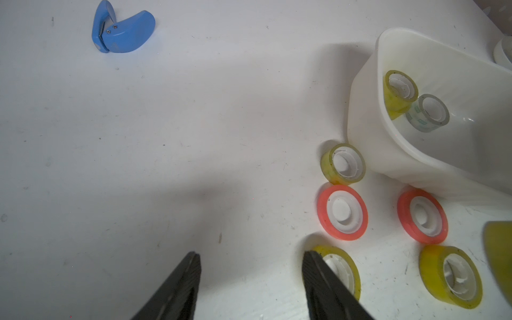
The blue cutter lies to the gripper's left.
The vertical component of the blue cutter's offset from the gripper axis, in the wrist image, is 11 cm up.
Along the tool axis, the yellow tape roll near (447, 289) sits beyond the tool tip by 3 cm.
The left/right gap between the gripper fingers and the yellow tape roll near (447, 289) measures 18 cm right.
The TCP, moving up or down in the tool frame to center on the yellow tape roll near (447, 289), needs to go 9 cm down.
